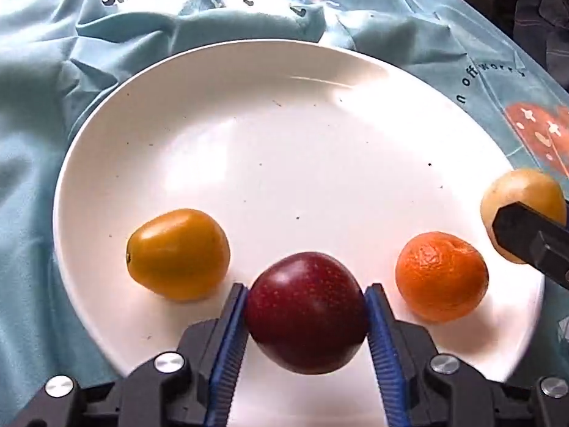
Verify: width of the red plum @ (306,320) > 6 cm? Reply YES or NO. NO
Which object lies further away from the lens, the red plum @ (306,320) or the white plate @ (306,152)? Farther: the white plate
